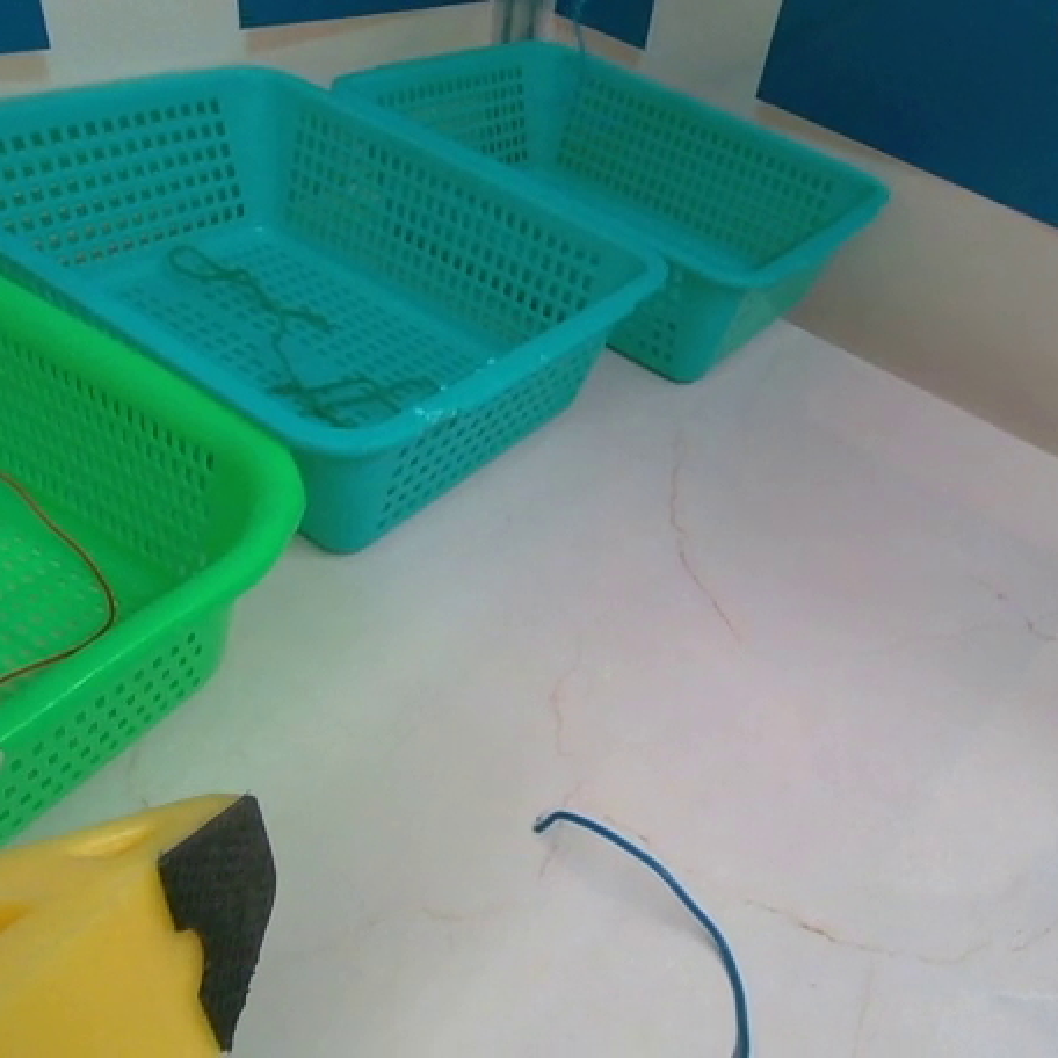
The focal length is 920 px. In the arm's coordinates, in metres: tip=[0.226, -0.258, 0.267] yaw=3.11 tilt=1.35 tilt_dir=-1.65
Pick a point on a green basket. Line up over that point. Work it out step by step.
Green basket: at (179, 499)
Going straight down, the gripper lands: below the picture
Error right in the picture ≈ -0.171 m
Error up in the picture ≈ 0.243 m
Picture right, in the arm's axes = (cos(yaw), sin(yaw)) = (cos(3.11), sin(3.11)) = (-1.000, 0.032)
Picture up, in the arm's axes = (-sin(yaw), cos(yaw)) = (-0.032, -1.000)
Move = error right × picture right + error up × picture up = -0.171 × (-1.000, 0.032) + 0.243 × (-0.032, -1.000) = (0.163, -0.248) m
Goal = tip + move = (0.226, -0.258) + (0.163, -0.248) = (0.389, -0.506) m
Distance to move = √(0.163² + (-0.248)²) = 0.297 m
Lined up before the move (within 0.02 m)? 0.297 ≥ 0.02, so no
